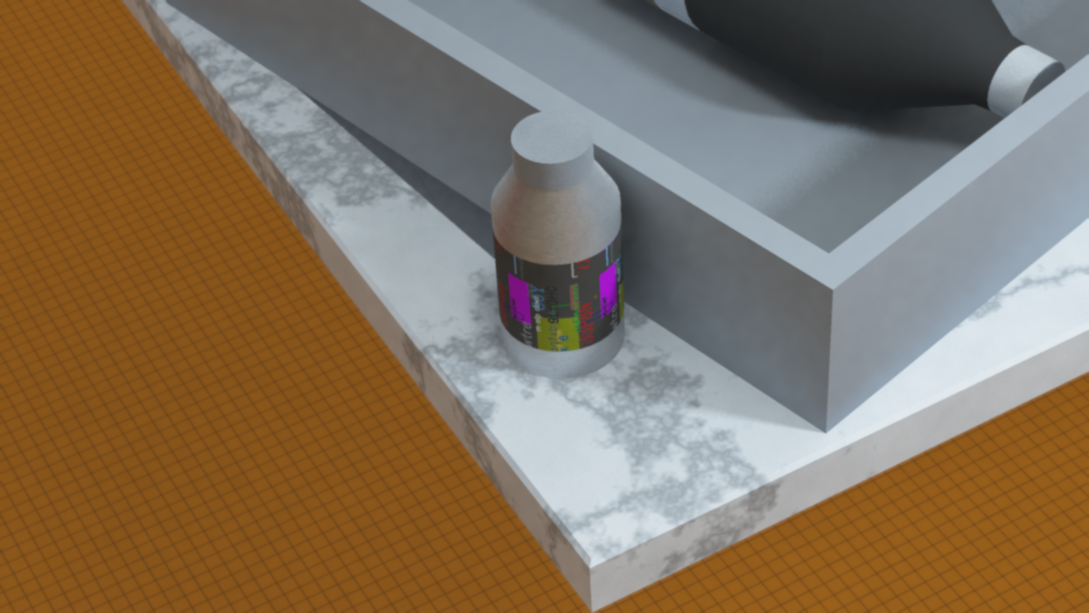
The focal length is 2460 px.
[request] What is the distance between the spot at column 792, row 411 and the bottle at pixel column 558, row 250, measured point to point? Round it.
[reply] 11 cm.
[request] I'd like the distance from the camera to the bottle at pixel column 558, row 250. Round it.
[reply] 91 cm.
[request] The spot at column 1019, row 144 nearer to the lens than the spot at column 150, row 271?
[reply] Yes.
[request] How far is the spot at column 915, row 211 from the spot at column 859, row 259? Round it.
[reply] 3 cm.
